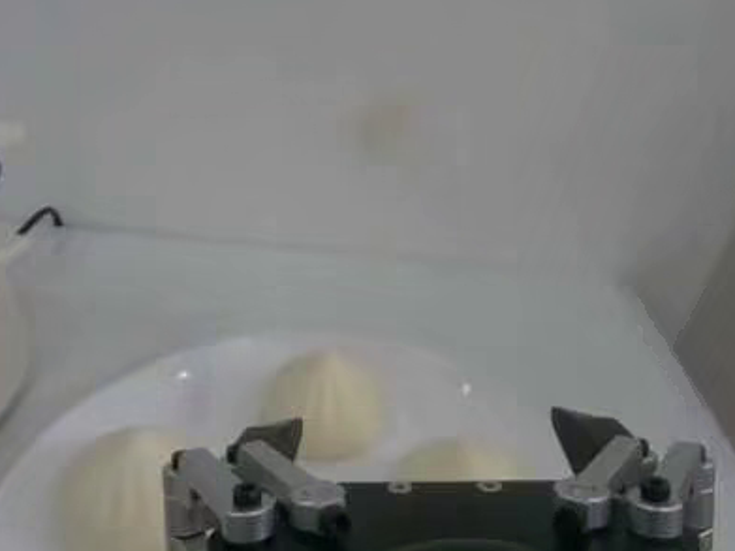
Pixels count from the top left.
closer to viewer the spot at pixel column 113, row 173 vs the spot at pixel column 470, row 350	spot at pixel column 470, row 350
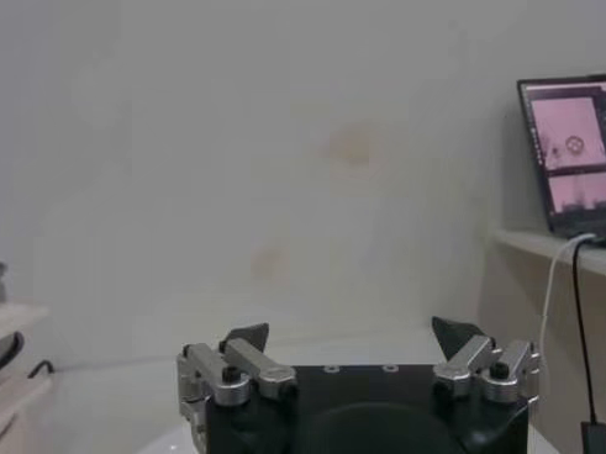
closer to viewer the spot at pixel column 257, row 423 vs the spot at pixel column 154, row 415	spot at pixel column 257, row 423
